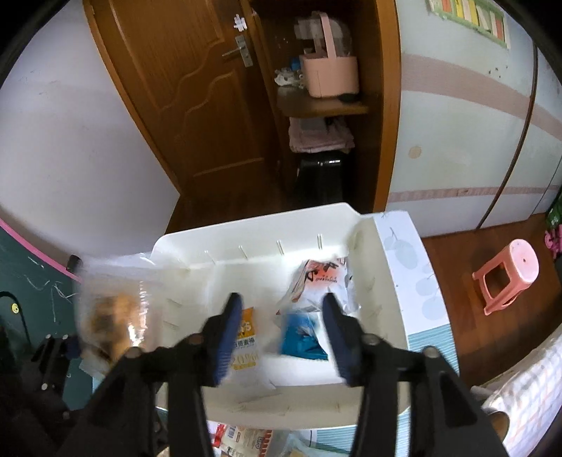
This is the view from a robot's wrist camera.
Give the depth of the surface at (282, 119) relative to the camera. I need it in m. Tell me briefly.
The surface at (282, 119) lies at roughly 1.061 m from the camera.
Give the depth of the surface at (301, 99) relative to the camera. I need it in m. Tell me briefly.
The surface at (301, 99) lies at roughly 0.629 m from the camera.
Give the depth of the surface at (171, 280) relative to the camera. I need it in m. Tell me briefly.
The surface at (171, 280) lies at roughly 0.308 m from the camera.
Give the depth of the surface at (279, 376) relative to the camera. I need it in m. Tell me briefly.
The surface at (279, 376) lies at roughly 0.228 m from the camera.
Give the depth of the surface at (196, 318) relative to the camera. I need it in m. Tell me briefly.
The surface at (196, 318) lies at roughly 0.288 m from the camera.
